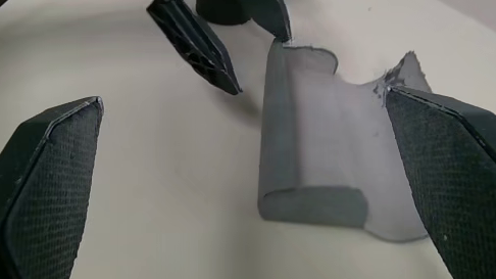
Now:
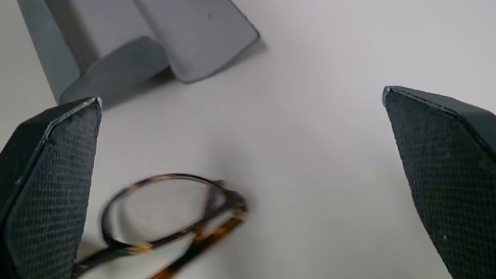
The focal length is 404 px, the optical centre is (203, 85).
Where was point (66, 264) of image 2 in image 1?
on the gripper
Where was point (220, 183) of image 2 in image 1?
out of view
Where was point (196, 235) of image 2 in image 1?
out of view
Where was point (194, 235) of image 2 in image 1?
out of view
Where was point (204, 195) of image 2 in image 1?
out of view
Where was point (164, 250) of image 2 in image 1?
out of view
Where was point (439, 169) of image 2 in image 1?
on the gripper
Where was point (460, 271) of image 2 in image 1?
on the gripper
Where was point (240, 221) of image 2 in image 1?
out of view
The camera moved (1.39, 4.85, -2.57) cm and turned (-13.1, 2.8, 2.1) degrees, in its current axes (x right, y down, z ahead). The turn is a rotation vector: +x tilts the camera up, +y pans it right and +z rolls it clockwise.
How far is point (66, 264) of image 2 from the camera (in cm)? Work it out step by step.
Match in image 1: it moves with the camera, so can't triangulate
Depth ~ 7.6 cm
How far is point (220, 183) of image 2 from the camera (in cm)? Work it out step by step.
Match in image 1: out of view, so can't triangulate
Depth ~ 18.9 cm
